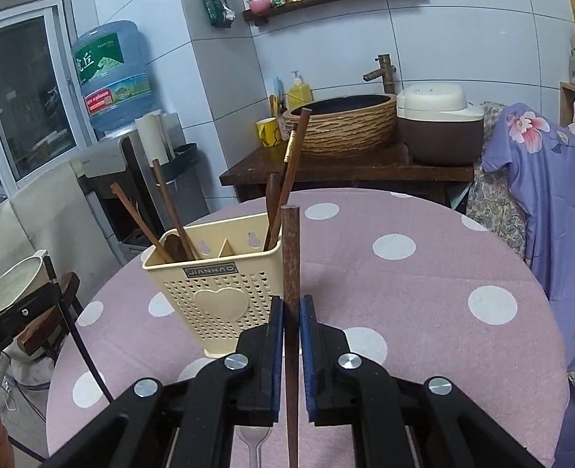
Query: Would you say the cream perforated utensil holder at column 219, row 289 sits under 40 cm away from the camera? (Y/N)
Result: Y.
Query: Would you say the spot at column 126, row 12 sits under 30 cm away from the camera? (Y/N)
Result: N.
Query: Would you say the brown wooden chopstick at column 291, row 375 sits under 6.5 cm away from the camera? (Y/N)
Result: N.
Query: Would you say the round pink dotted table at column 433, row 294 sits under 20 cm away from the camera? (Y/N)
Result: N.
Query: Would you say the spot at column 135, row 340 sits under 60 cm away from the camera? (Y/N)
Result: Y.
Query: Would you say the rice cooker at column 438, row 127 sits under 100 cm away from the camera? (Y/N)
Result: Y.
